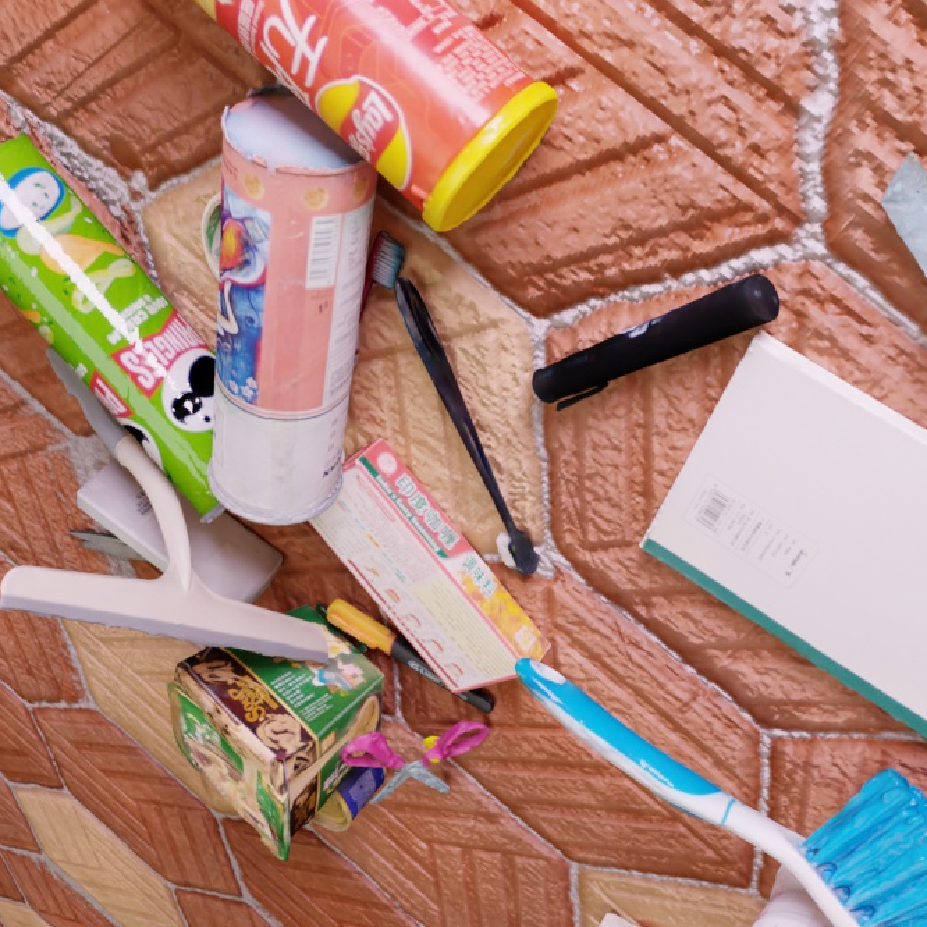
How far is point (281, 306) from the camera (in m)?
0.571
